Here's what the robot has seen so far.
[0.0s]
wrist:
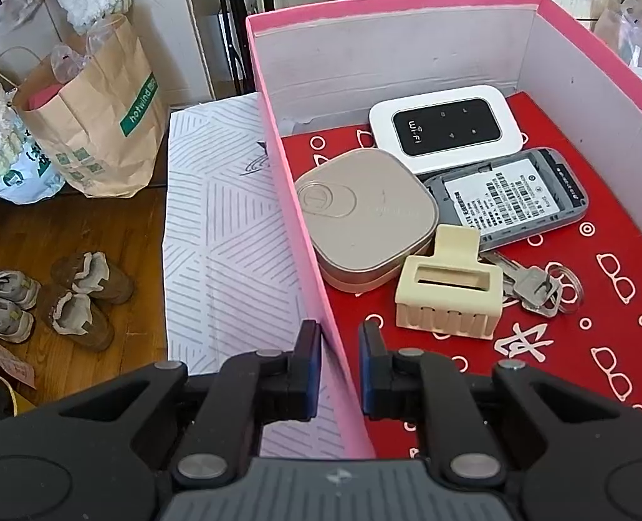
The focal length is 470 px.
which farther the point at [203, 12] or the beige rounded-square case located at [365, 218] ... the point at [203, 12]
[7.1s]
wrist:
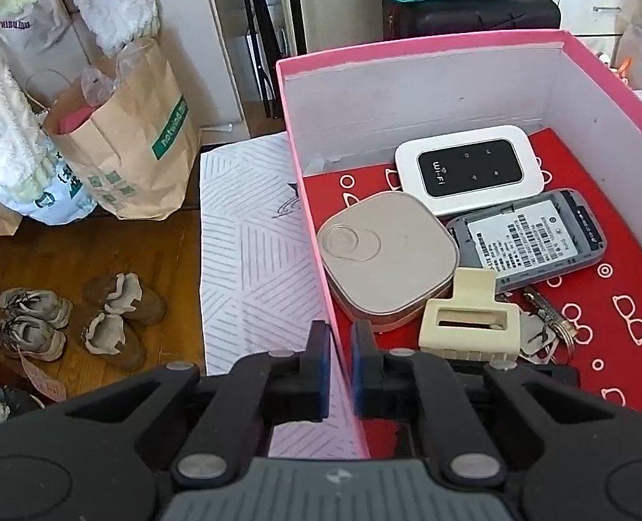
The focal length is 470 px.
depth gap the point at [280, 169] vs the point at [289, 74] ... 7.2 cm
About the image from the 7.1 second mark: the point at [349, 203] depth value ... 30.7 cm
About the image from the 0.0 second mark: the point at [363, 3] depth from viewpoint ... 25.4 cm
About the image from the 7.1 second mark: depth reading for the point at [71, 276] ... 114.6 cm
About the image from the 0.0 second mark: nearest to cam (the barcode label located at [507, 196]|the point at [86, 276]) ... the barcode label located at [507, 196]
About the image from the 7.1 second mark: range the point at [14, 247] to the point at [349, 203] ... 133.4 cm
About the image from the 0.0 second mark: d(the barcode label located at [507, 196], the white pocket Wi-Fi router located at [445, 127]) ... 6.4 cm
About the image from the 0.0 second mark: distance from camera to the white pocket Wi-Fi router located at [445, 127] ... 29.2 cm
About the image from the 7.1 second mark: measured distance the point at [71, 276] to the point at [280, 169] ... 104.3 cm
